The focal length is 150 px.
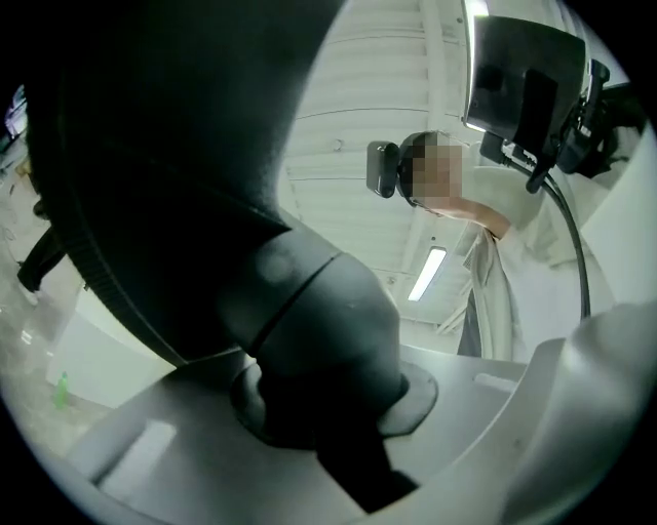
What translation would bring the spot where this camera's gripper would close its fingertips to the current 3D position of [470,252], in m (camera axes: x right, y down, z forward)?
(2.071, -0.161, 1.675)

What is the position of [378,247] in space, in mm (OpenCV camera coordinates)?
(802, -200, 2389)

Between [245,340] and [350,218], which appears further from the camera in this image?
[350,218]

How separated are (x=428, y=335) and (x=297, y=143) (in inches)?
175.29

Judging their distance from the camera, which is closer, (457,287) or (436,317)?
(457,287)

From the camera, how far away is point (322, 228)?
2494 mm

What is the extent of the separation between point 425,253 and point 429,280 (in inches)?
16.12

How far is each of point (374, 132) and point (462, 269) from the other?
2.376 meters

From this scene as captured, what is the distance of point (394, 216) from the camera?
1.933 meters

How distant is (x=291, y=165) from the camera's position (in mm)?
1875

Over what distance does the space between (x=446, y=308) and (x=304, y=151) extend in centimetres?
390.1

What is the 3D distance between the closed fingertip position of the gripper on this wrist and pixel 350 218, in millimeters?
2212

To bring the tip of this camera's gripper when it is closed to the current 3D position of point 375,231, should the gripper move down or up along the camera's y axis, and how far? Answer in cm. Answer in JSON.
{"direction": "up", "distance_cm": 47.9}

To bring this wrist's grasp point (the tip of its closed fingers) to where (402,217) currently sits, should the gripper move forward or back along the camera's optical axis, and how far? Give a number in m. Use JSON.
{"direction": "forward", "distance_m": 1.789}

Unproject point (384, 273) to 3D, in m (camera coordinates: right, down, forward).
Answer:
(1.011, 0.235, 2.666)

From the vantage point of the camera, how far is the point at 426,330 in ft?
10.264

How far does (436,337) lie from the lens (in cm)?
296.7

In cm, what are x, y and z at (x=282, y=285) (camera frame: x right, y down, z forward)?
(-2.8, 1.6, 9.4)

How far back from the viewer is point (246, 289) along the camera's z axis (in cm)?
9.3

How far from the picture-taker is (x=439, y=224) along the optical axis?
175.3 centimetres

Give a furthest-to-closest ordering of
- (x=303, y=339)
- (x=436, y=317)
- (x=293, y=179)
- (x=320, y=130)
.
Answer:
(x=436, y=317)
(x=293, y=179)
(x=320, y=130)
(x=303, y=339)

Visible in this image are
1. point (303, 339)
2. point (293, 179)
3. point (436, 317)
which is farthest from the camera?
point (436, 317)

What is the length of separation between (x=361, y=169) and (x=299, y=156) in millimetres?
816

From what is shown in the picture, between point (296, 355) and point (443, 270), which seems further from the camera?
point (443, 270)

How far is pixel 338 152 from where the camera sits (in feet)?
5.211

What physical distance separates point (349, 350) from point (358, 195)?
6.754 ft

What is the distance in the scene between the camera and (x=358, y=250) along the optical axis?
2.575 meters
